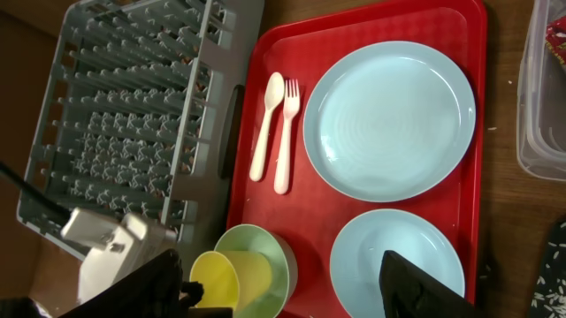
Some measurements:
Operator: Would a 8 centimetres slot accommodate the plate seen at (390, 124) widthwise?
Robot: No.
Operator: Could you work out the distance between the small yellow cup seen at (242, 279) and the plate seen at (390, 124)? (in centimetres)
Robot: 24 centimetres.
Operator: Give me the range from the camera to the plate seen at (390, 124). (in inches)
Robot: 13 inches.
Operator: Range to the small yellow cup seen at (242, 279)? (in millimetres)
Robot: 311 millimetres.
